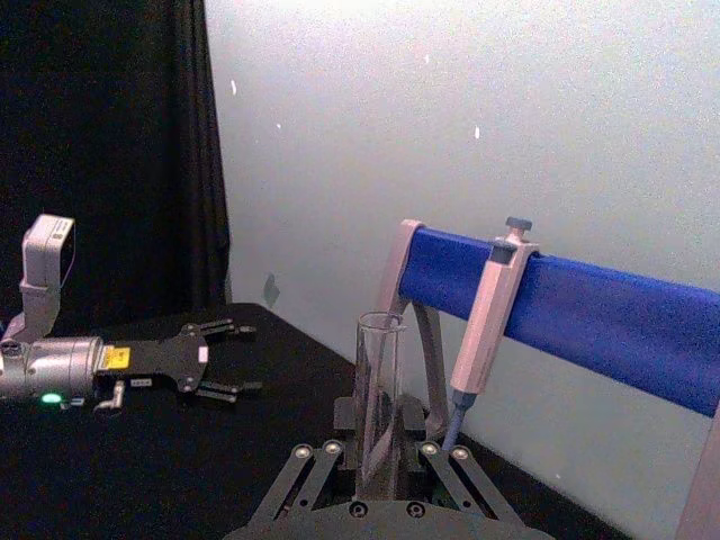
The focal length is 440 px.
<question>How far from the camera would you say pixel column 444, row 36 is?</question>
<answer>about 49.0 cm</answer>
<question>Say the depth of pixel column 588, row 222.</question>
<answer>about 40.2 cm</answer>
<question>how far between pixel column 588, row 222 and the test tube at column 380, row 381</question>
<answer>about 34.2 cm</answer>
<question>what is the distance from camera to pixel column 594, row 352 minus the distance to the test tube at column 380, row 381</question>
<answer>about 15.1 cm</answer>
